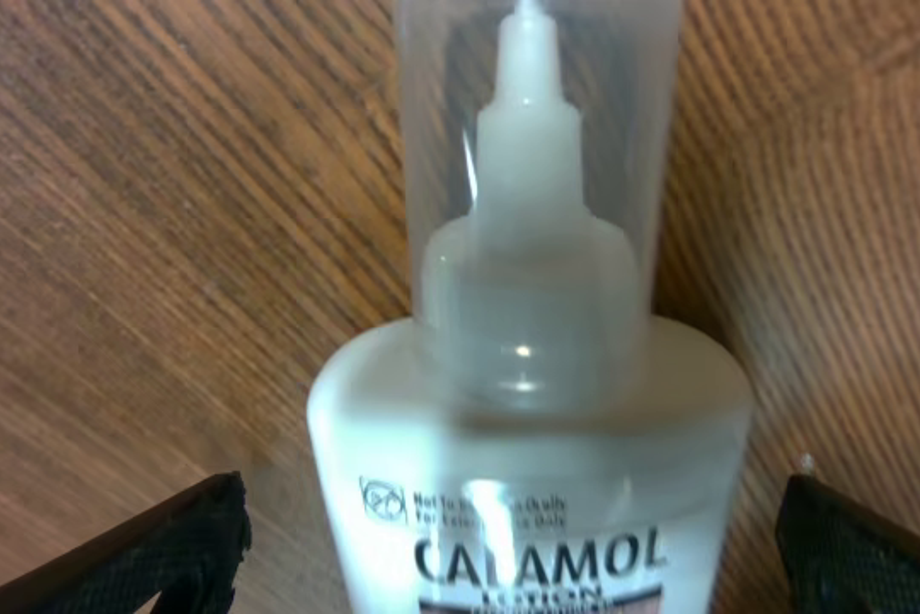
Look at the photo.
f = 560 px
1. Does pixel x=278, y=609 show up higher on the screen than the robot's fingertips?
no
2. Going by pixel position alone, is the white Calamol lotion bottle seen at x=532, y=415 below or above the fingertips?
above
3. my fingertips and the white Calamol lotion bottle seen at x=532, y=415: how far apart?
0.031 m
